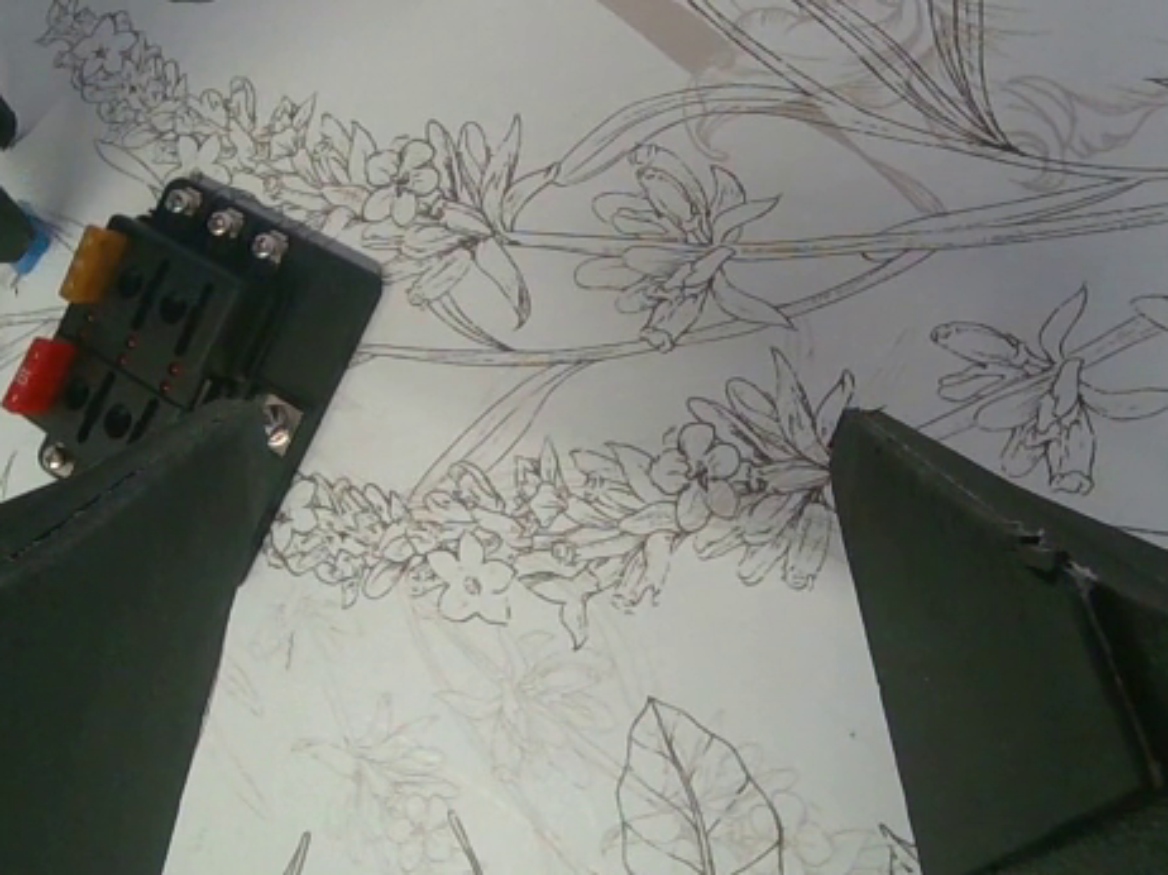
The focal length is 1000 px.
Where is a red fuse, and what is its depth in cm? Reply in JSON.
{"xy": [44, 365], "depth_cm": 23.5}
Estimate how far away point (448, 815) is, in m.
0.217
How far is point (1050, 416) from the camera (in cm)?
19.1
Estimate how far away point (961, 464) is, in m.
0.117
